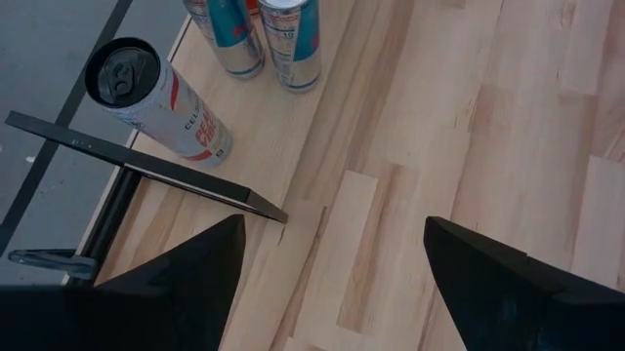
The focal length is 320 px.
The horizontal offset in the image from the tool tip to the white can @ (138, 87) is five inches to the left.
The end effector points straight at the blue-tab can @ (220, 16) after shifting four inches to the left and four inches up.
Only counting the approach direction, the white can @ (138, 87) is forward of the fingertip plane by five inches.
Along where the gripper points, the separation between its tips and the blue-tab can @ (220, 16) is eight inches.
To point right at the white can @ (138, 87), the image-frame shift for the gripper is up.
